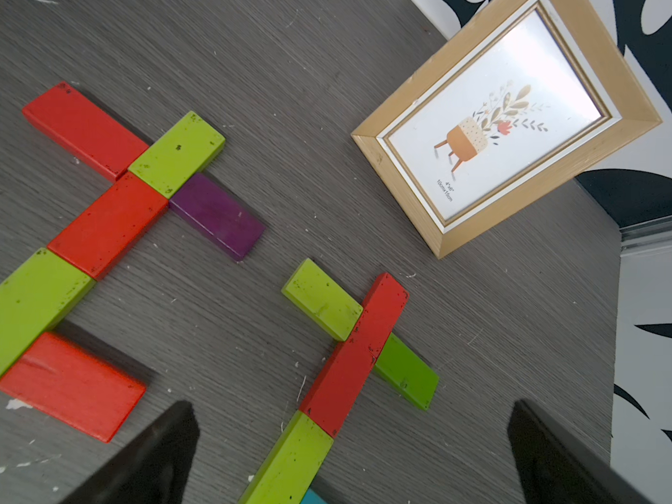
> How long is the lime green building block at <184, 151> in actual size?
My estimate is 0.057 m.
